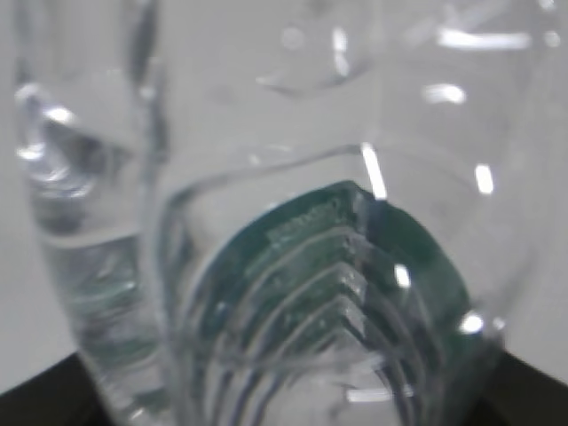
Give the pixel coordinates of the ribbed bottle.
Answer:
(293, 293)

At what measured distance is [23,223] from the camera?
0.802 feet

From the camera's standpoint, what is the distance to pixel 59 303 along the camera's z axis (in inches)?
10.82

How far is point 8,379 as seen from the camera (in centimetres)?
25.4

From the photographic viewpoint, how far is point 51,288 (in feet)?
0.881

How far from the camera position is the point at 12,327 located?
9.83 inches

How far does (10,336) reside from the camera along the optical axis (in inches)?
9.83

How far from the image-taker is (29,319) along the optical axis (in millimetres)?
259
